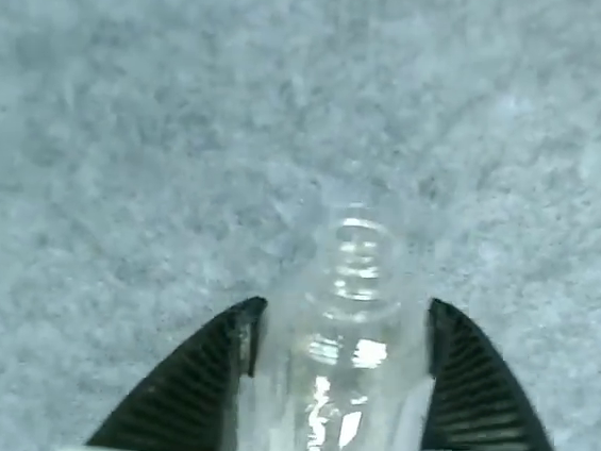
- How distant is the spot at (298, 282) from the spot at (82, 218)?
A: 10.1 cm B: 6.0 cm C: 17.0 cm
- B: 6.0 cm
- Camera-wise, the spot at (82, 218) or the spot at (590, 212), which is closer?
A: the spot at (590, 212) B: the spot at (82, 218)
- A: the spot at (590, 212)
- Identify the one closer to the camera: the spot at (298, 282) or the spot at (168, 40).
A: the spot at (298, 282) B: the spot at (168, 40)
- B: the spot at (168, 40)
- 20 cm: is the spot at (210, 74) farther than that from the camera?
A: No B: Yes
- A: No
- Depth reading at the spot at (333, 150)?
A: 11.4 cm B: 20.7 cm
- A: 11.4 cm
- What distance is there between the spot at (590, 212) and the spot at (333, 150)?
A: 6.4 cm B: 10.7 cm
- A: 6.4 cm
